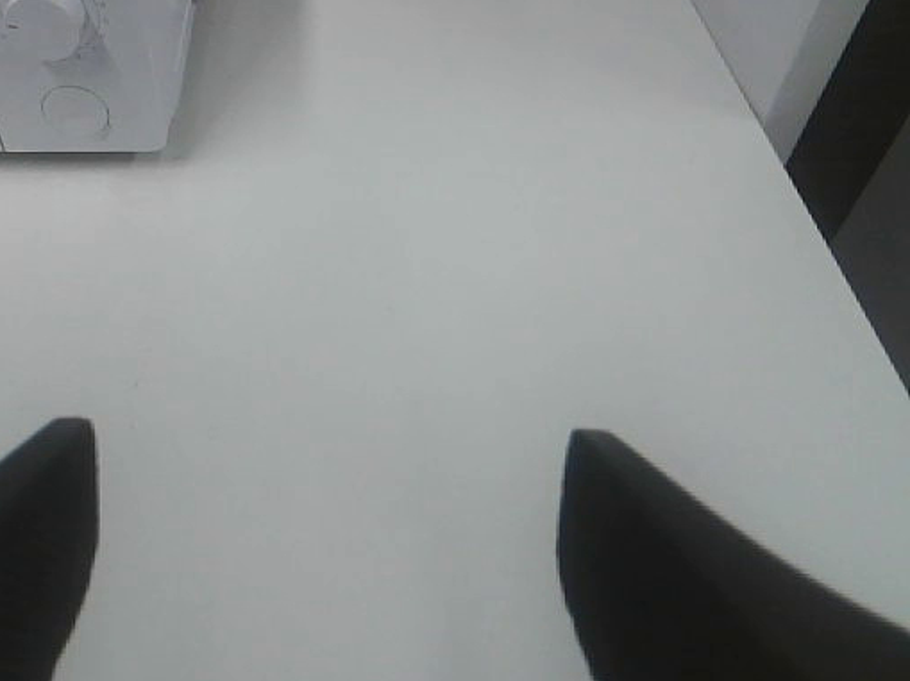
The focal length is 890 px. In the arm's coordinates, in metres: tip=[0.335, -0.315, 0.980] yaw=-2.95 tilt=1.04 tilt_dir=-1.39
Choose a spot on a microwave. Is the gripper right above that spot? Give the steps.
Microwave: pixel (36, 18)
Spot straight below the gripper: below the picture
Offset right in the picture ≈ -0.137 m
Offset up in the picture ≈ 0.312 m
Picture right, in the arm's axes = (cos(yaw), sin(yaw)) = (cos(-2.95), sin(-2.95)) = (-0.982, -0.190)
Picture up, in the arm's axes = (-sin(yaw), cos(yaw)) = (0.190, -0.982)
Move = offset right · picture right + offset up · picture up = -0.137 · (-0.982, -0.190) + 0.312 · (0.190, -0.982) = (0.194, -0.280) m
Goal = tip + move = (0.335, -0.315) + (0.194, -0.280) = (0.529, -0.595) m
Length of the move = √(0.194² + (-0.280)²) = 0.341 m
Lined up (within 0.02 m)? 0.341 ≥ 0.02, so no
